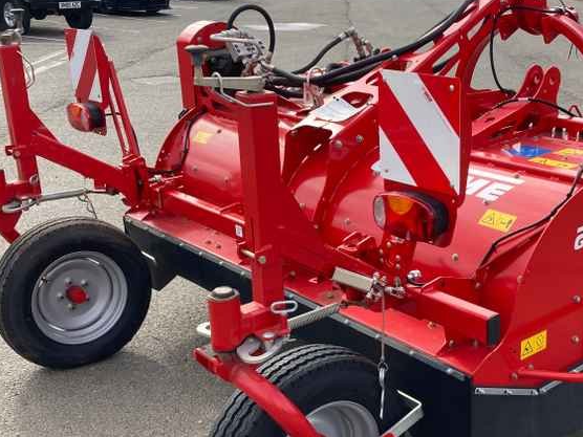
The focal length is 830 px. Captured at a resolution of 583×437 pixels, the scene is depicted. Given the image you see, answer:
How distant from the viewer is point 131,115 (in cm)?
908

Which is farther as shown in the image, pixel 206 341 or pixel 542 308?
pixel 206 341

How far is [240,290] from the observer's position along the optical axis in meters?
3.51

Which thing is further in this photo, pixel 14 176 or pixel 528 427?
pixel 14 176

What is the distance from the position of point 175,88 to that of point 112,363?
7.24 metres

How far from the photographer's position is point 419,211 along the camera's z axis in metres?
2.39

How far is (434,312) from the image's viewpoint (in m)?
2.63

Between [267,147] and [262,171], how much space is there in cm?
7

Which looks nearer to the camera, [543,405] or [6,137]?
[543,405]

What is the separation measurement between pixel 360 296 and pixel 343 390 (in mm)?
438

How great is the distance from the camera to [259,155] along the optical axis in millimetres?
2444

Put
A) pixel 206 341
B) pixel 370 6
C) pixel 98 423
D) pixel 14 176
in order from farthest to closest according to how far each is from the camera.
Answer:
pixel 370 6
pixel 14 176
pixel 206 341
pixel 98 423

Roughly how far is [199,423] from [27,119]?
5.14 feet

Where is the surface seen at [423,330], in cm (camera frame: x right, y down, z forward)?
(45, 39, 281)

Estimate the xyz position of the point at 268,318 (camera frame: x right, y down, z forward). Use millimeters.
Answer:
(-64, 286, 2373)

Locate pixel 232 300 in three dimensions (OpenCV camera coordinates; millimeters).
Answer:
(-159, 222, 2246)

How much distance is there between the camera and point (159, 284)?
13.4 ft

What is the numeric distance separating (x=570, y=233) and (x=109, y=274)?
2167mm

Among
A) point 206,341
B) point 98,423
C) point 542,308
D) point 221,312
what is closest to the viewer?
point 221,312

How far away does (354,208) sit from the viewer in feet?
10.9

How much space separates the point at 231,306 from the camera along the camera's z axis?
7.36 feet

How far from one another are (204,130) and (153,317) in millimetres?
993

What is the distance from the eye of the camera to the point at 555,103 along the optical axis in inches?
155
